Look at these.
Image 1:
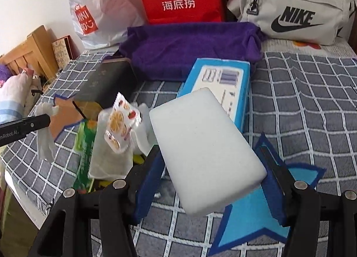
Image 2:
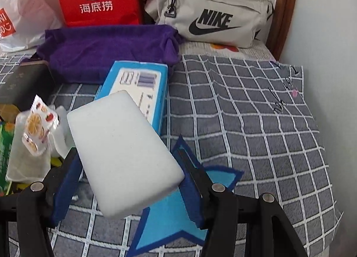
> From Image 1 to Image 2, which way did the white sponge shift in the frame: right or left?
Left
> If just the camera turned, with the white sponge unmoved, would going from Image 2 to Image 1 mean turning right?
No
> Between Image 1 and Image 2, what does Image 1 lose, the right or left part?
Right
